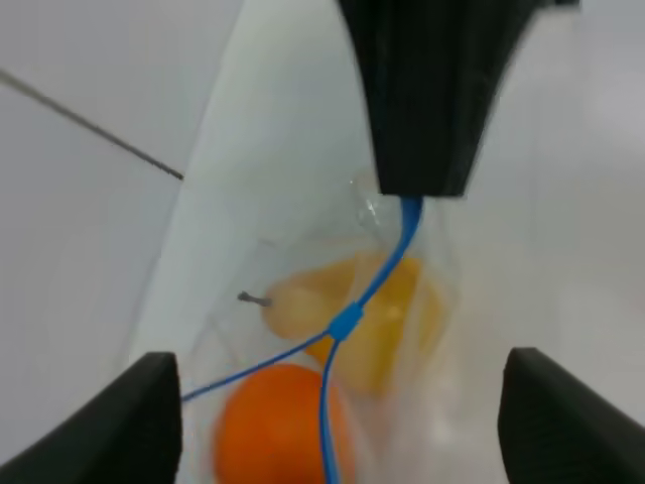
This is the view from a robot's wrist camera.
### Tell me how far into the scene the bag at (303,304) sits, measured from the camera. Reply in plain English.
The distance from the camera to the bag at (303,304) comes out to 41.1 cm.

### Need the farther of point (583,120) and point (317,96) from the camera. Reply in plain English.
Comparing how far point (583,120) and point (317,96) are from the camera, the farther is point (317,96).

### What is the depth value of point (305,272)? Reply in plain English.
Point (305,272) sits 42.2 cm from the camera.

